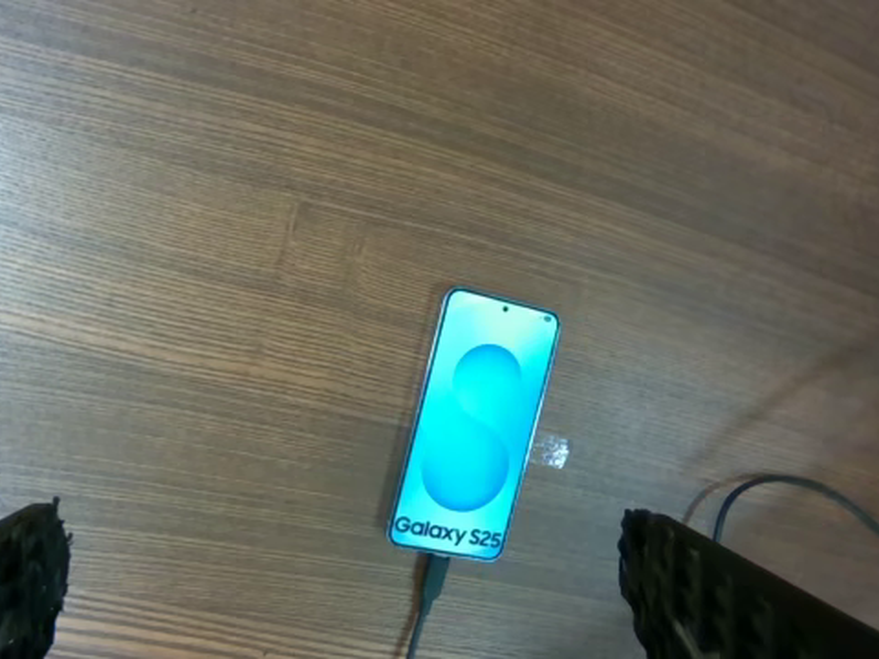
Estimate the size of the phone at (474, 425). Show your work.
Physical size ≈ 14.5 cm
Endpoints: (444, 553), (505, 300)
Apparent size = sqrt((505 - 444)^2 + (553 - 300)^2) = 260 px
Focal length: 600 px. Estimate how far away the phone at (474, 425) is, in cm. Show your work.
Depth = focal length * physical size / apparent size = 600 * 14.5 / 260 = 33.5 cm
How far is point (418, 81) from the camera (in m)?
0.318
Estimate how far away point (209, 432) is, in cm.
30.8
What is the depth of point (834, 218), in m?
0.381
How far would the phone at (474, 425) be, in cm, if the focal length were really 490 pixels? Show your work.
Depth = focal length * physical size / apparent size = 490 * 14.5 / 260 = 27.3 cm
